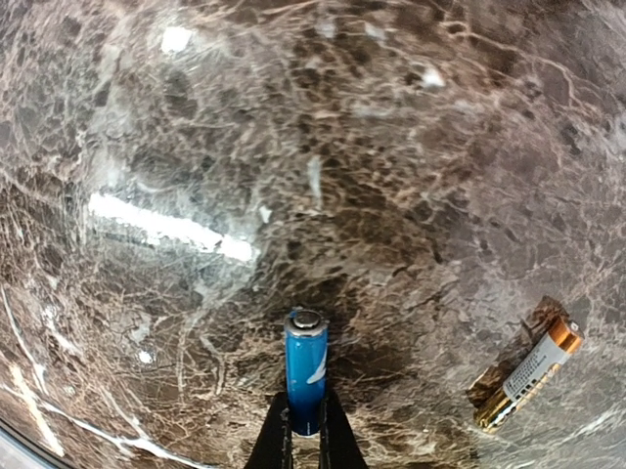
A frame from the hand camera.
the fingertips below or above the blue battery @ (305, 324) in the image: below
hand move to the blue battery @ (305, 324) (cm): 0.0 to the right, 3.6 up, 0.3 back
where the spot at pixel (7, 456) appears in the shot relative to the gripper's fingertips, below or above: below
